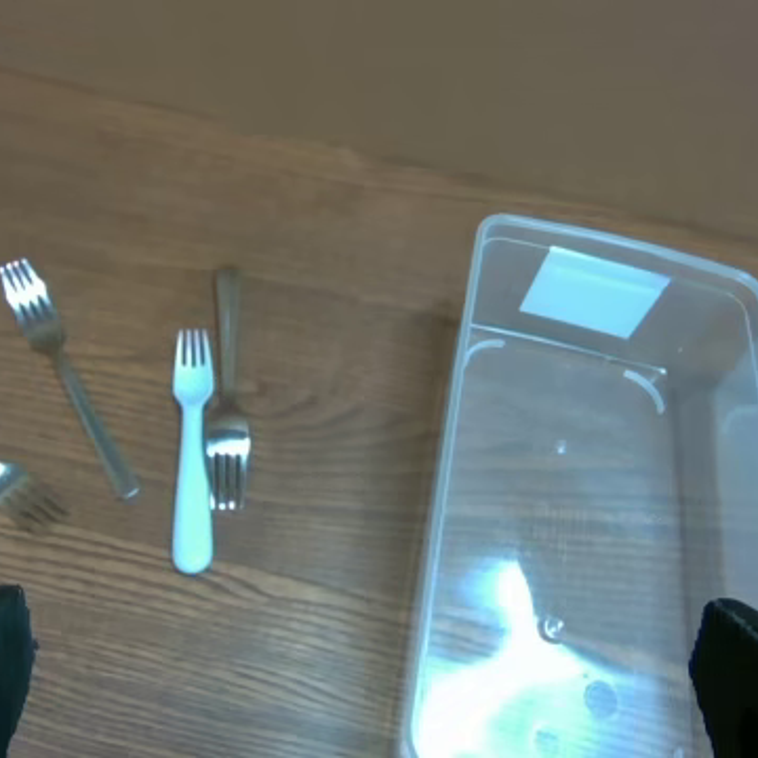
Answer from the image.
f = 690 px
(1) If the metal fork near (24,287) were nudged away from the picture's centre line, which way would it travel, right or left?
Solution: left
(2) To approach the white plastic fork near (192,371) from its side facing toward the gripper, should you come in from the left or right, in the camera's view?
Solution: right
(3) To increase the gap between the metal fork near (24,287) and the white plastic fork near (192,371) by moving only the metal fork near (24,287), do I sweep it left or right in the image?
Solution: left
